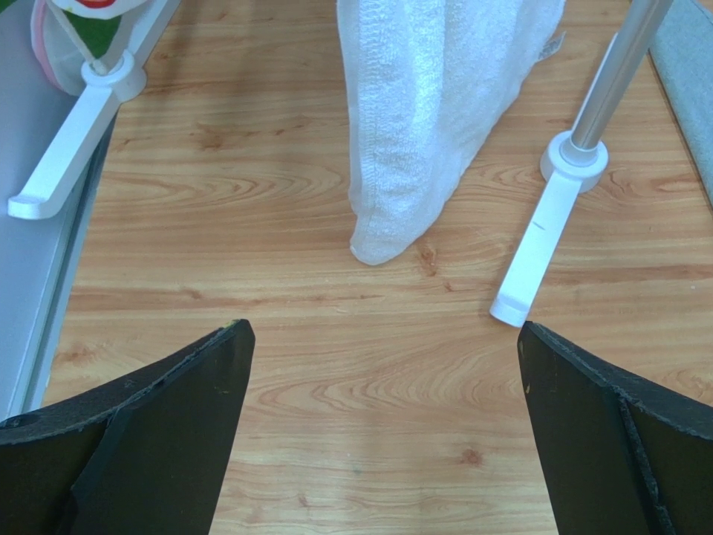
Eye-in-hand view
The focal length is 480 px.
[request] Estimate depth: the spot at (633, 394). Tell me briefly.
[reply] From the lens, the spot at (633, 394) is about 8.5 cm away.
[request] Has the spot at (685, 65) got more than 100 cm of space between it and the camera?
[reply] No
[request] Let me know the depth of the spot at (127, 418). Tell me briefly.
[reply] From where the picture was taken, the spot at (127, 418) is about 8.0 cm away.
